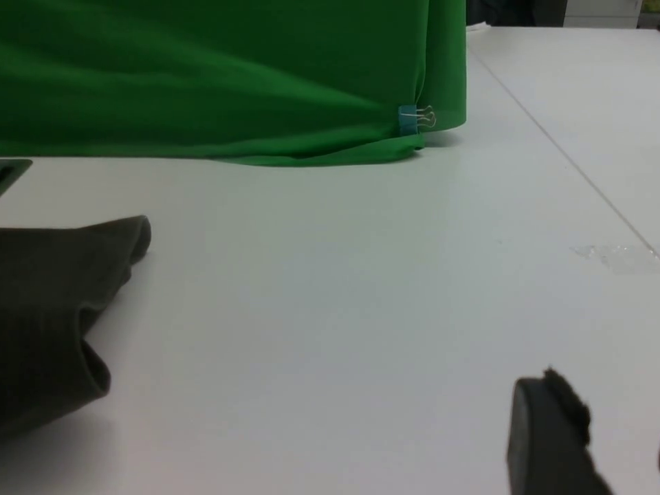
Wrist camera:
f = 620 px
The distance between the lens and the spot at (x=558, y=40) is 47.2 inches.
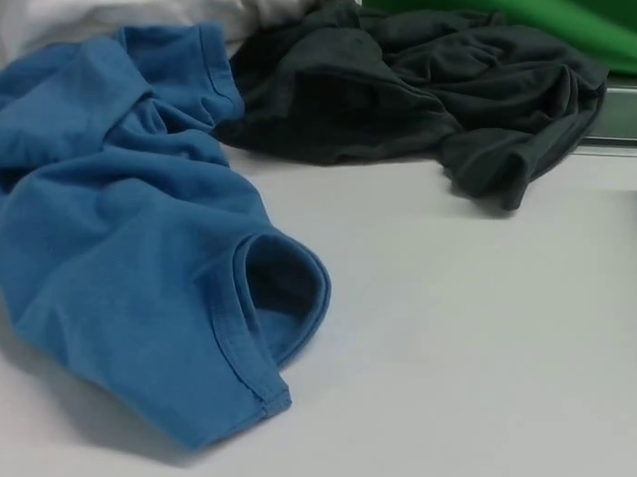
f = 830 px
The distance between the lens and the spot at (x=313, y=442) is 12.6 inches.
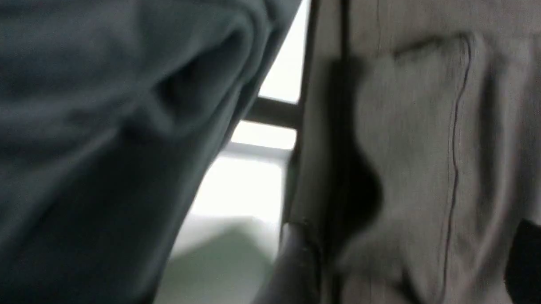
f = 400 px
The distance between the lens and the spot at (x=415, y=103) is 6.0 inches.
